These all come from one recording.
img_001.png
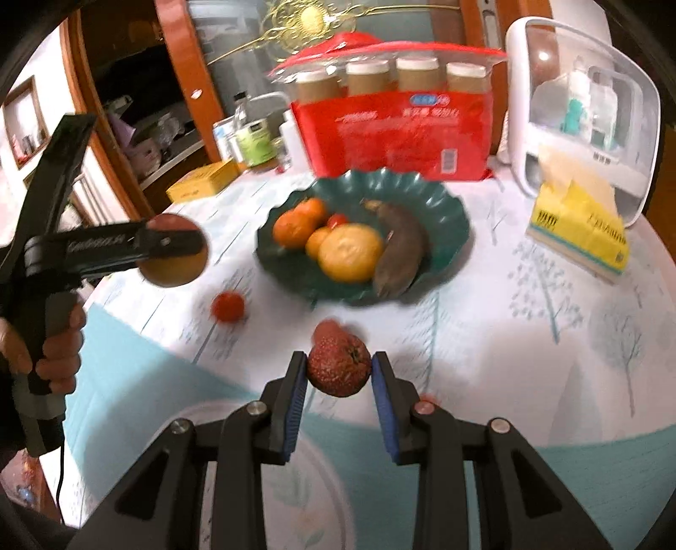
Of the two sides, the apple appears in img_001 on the left.
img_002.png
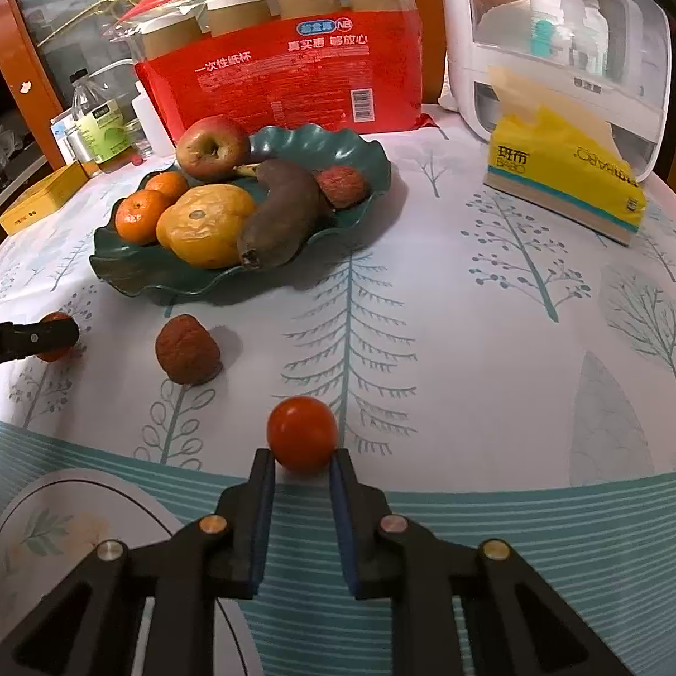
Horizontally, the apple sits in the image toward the left.
